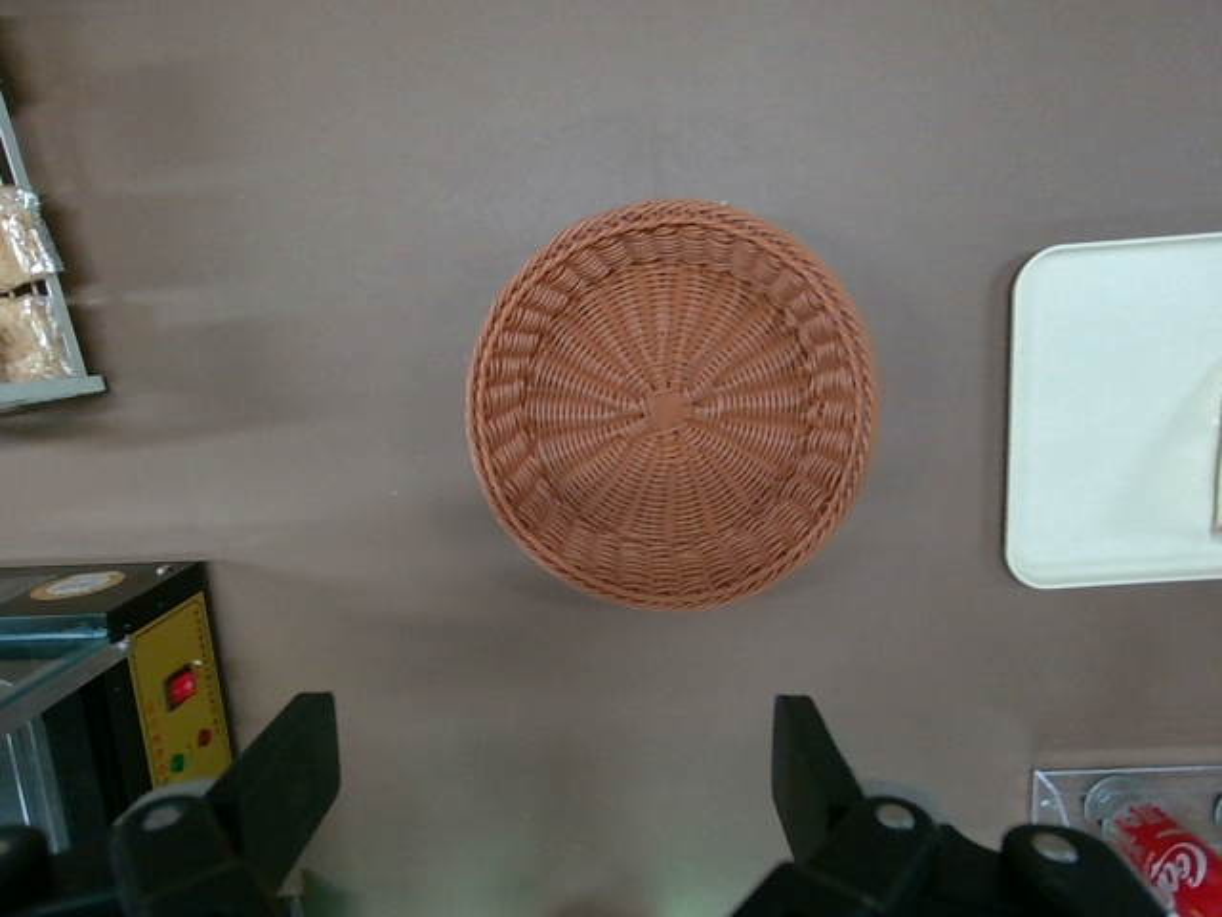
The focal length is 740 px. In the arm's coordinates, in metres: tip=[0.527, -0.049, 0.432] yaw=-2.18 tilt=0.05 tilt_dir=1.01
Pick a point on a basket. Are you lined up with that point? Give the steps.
Basket: pixel (673, 404)
Where the gripper would land: (625, 444)
Gap right in the image ≈ 0.037 m
Gap up in the image ≈ 0.032 m
Image right, in the arm's axes = (cos(yaw), sin(yaw)) = (cos(-2.18), sin(-2.18)) = (-0.572, -0.820)
Image up, in the arm's axes = (-sin(yaw), cos(yaw)) = (0.820, -0.572)
Move = gap right × image right + gap up × image up = 0.037 × (-0.572, -0.820) + 0.032 × (0.820, -0.572) = (0.005, -0.049) m
New position = tip + move = (0.527, -0.049) + (0.005, -0.049) = (0.532, -0.098) m
Length of the move = √(0.005² + (-0.049)²) = 0.049 m
Lined up (within 0.02 m)? 0.049 ≥ 0.02, so no
